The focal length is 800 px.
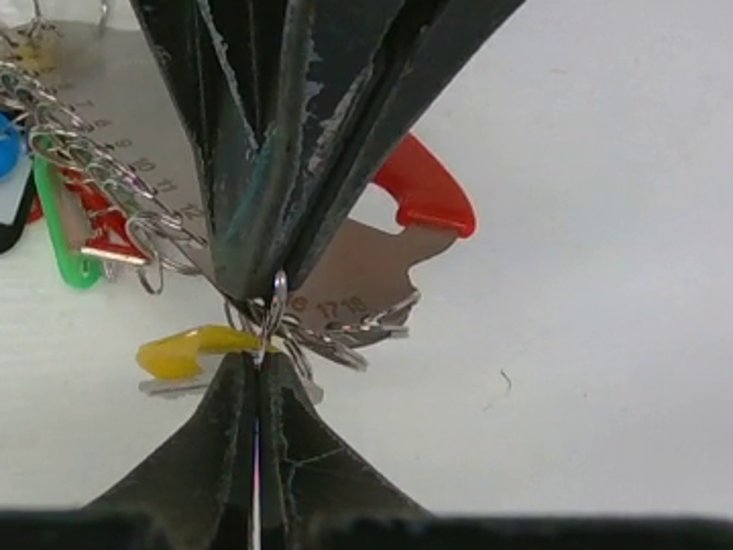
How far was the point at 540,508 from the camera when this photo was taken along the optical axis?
0.337 m

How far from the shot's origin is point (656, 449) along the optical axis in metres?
0.362

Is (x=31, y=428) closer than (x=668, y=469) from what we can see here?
Yes

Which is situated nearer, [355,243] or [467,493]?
[355,243]

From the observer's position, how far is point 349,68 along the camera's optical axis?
0.106 meters

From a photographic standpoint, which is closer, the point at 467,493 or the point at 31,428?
the point at 31,428

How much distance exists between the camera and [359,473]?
3.54 inches

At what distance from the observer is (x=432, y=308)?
0.996 ft

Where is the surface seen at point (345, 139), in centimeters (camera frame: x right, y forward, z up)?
(-0.3, 12.0, 2.0)

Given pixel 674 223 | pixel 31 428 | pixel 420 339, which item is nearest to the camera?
pixel 31 428

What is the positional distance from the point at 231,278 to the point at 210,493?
6.9 centimetres

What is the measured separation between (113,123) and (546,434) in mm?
220

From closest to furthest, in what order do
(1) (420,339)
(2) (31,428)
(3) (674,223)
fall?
(2) (31,428) → (1) (420,339) → (3) (674,223)

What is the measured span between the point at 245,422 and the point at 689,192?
0.297 meters

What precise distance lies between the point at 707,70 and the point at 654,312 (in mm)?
104

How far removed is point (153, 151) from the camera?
0.618 ft

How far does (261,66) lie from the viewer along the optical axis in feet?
0.385

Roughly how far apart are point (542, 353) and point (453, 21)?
0.786ft

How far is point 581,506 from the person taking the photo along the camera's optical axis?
1.137 feet

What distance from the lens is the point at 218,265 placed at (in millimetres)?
148

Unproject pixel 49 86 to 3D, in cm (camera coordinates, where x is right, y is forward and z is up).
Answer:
(-8.6, 20.7, 5.1)

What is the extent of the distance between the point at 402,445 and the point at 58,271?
14.2 centimetres

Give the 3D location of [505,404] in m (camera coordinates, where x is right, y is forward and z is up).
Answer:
(0.054, 0.324, -0.051)
